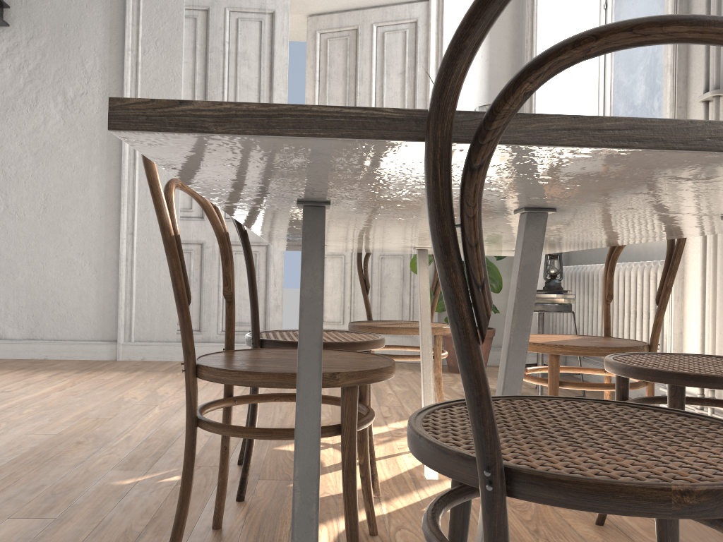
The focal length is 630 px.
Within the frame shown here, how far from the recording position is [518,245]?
1081 millimetres

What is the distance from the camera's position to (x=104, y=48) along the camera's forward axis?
15.3 feet

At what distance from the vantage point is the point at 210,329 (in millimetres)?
4716

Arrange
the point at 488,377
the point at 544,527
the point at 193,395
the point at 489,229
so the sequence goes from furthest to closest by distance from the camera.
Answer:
the point at 488,377 > the point at 544,527 > the point at 489,229 > the point at 193,395

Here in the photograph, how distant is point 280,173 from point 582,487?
47 cm

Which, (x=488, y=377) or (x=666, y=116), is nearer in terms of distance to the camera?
(x=666, y=116)

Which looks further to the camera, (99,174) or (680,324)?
(99,174)

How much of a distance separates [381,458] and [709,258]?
4.84 ft

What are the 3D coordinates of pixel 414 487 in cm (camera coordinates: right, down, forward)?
(16, 64, 190)

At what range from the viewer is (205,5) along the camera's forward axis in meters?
4.73

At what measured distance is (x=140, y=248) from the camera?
4.67 m

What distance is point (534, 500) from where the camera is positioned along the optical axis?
22.7 inches

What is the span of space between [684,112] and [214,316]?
338 centimetres

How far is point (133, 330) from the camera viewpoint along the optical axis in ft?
15.3

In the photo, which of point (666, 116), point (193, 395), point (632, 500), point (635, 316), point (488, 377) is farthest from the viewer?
point (488, 377)

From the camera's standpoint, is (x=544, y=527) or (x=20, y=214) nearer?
(x=544, y=527)

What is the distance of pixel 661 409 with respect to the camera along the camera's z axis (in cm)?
89

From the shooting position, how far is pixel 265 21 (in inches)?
188

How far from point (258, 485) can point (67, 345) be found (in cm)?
329

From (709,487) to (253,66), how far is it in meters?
4.73

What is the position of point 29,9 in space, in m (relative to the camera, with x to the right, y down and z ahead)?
(-2.46, -1.98, 4.63)

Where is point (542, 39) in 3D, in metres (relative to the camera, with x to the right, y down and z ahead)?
(1.30, -1.70, 4.50)

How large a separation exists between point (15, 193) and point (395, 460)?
382cm
